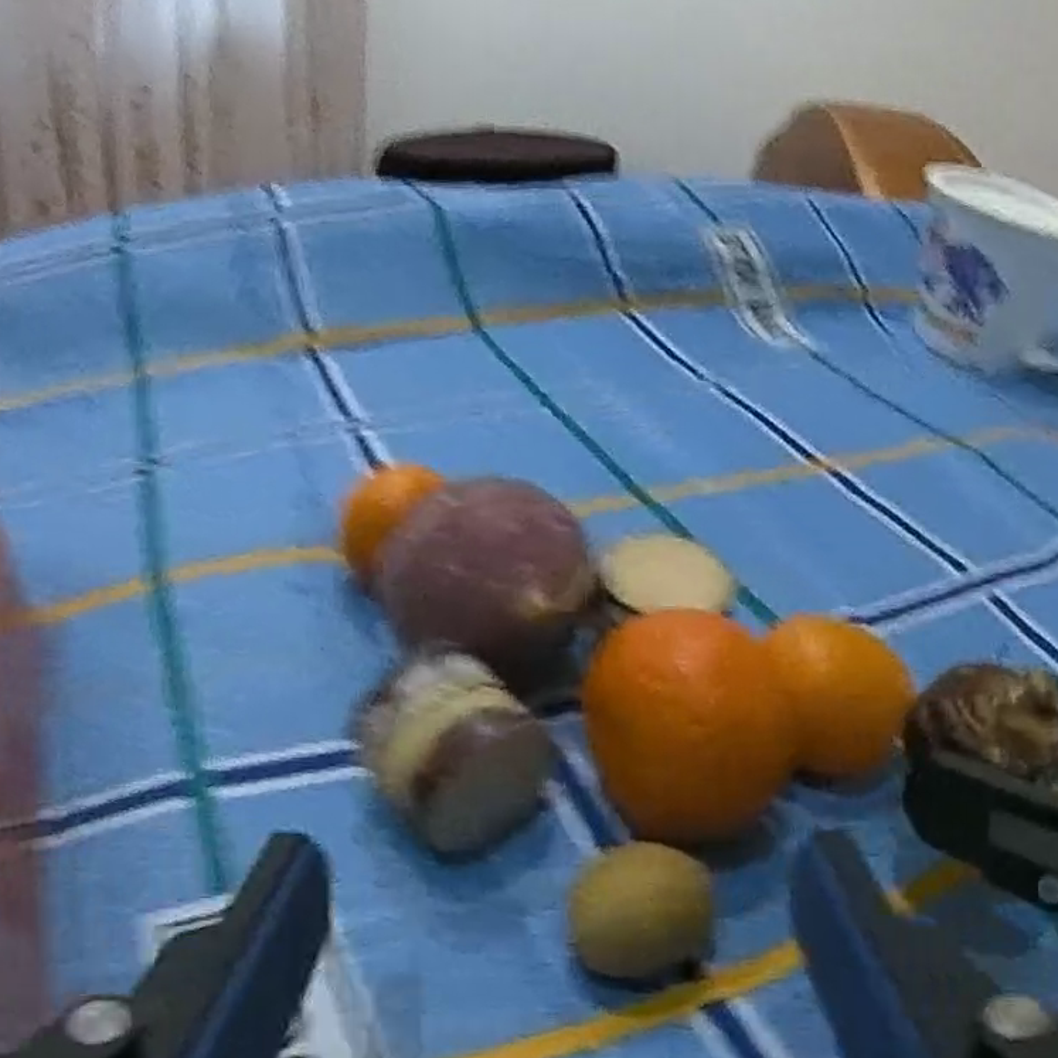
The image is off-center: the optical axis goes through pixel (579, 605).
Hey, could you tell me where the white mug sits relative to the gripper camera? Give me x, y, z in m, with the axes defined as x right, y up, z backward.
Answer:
(0.239, 0.175, -0.387)
